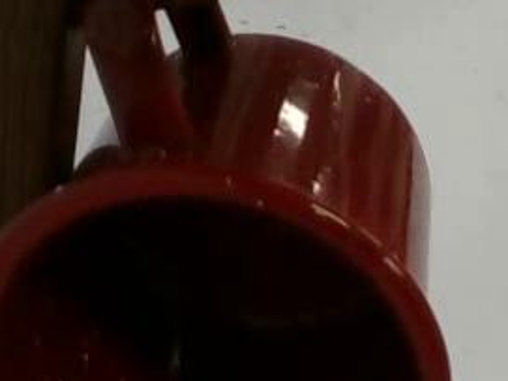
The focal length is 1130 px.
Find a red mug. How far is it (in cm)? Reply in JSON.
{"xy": [209, 303], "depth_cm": 31.0}
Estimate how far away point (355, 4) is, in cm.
58.0
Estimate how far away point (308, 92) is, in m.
0.249
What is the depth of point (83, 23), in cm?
22.3
